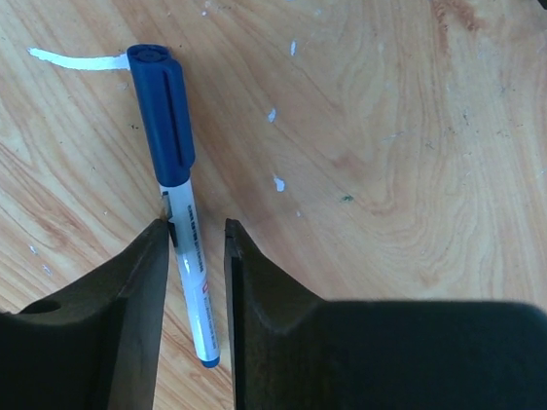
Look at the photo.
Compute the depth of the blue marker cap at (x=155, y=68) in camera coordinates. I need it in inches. 4.3 inches
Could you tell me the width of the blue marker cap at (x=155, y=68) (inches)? 0.5 inches
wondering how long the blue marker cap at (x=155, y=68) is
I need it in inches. 1.6 inches
